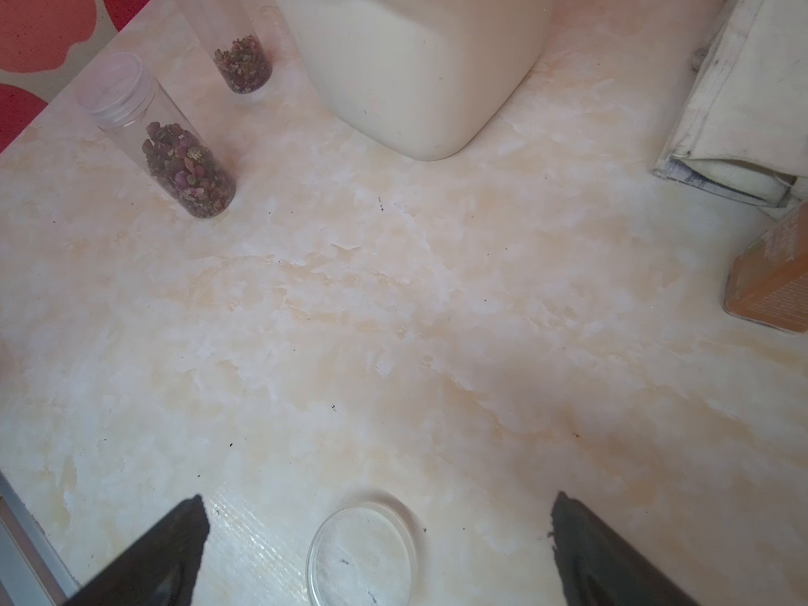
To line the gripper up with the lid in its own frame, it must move 14.4 cm down.
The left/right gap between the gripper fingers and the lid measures 1.0 cm left.
